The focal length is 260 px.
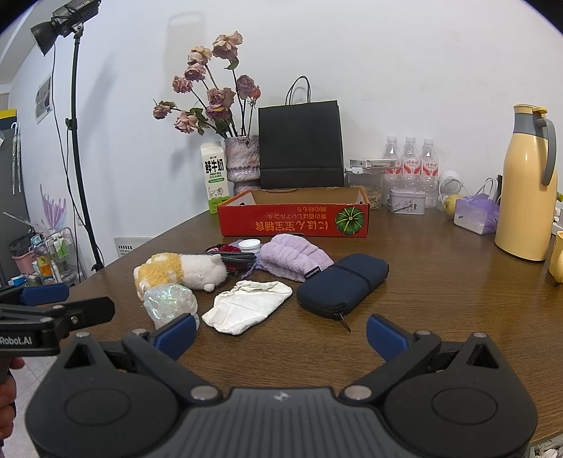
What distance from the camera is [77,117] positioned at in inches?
41.10

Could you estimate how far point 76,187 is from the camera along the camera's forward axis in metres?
1.254

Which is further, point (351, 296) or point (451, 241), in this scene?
point (451, 241)

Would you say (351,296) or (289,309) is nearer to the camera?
(351,296)

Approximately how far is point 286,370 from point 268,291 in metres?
0.132

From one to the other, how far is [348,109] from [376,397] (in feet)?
2.874

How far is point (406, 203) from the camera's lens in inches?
26.64

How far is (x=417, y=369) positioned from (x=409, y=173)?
0.792 m

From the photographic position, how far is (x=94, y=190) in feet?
3.956

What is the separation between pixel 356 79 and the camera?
690 millimetres

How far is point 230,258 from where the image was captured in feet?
1.280

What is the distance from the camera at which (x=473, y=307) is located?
271mm

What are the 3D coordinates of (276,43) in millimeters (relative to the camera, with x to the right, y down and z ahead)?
(-23, -743, 701)

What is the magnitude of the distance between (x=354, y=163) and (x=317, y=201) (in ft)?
0.555

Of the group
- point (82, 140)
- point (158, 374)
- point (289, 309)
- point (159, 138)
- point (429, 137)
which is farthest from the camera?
point (82, 140)

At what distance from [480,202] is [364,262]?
0.436 m

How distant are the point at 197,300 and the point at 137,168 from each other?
1032 mm

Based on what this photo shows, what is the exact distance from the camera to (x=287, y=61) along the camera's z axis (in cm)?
72.3

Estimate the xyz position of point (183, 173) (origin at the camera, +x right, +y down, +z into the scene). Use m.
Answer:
(-0.415, -0.338, 1.008)

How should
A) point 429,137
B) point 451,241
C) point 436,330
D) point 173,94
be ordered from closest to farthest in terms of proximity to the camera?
1. point 436,330
2. point 451,241
3. point 429,137
4. point 173,94

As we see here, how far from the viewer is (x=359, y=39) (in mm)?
622

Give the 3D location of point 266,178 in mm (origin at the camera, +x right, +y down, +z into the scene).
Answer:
(-50, -239, 800)

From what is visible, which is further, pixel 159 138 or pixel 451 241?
pixel 159 138
